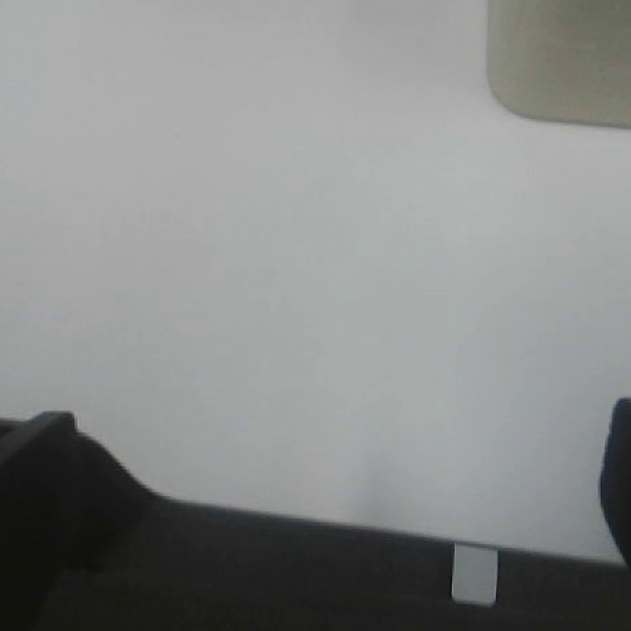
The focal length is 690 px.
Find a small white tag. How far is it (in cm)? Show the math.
Location: (474, 573)
Edges: (453, 573), (497, 577)
Span in pixels = sqrt((497 - 453)**2 + (577 - 573)**2) = 44 px
True span ~ 1.9 cm
Depth = focal length * true span / span in pixels = 690 * 1.9 / 44 = 29.8 cm
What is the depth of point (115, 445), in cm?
32.1
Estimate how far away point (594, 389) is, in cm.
33.6
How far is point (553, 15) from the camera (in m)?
0.33
